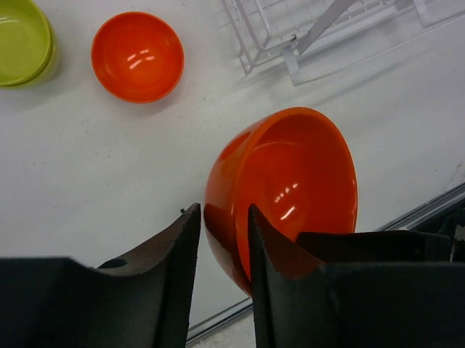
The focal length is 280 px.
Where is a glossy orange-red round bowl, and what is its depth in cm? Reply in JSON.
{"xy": [138, 54], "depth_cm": 37.7}
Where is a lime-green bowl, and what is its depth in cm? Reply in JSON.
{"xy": [25, 28], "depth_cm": 35.4}
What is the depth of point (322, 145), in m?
0.193
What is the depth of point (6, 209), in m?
0.393
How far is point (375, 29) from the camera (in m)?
0.455
